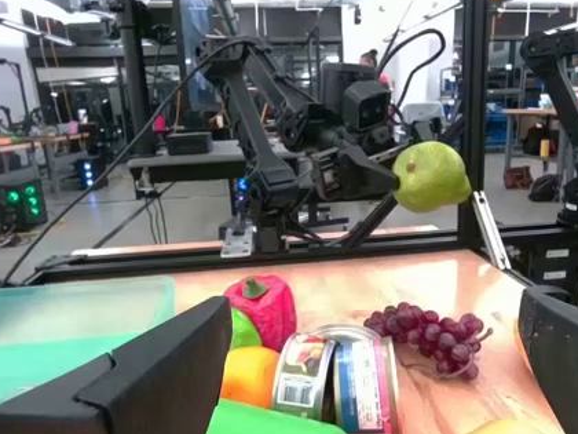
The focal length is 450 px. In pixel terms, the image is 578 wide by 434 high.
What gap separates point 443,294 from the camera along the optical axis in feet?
1.995

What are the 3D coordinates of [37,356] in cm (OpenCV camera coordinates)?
(-28.3, 15.8, 52.8)

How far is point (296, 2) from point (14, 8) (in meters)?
2.983

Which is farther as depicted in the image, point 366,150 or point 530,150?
point 530,150

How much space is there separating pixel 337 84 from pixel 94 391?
0.554m

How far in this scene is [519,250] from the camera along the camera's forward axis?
0.806 m

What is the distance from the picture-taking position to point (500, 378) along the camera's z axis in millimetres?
405

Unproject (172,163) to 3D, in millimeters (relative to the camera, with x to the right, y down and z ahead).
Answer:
(-300, -139, 1209)

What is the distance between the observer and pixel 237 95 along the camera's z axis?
0.760 m

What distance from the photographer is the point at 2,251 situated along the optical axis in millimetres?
4020

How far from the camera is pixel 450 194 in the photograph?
17.97 inches

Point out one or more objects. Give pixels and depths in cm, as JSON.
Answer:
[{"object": "pear", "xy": [431, 177], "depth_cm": 44.1}]

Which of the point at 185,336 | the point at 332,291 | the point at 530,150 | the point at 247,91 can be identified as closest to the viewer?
the point at 185,336

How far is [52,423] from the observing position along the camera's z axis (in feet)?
0.171

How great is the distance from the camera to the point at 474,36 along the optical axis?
2.346 ft

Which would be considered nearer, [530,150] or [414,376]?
[414,376]

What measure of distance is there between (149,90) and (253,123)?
25.34 inches

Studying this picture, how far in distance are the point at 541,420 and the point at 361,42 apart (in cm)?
545.7
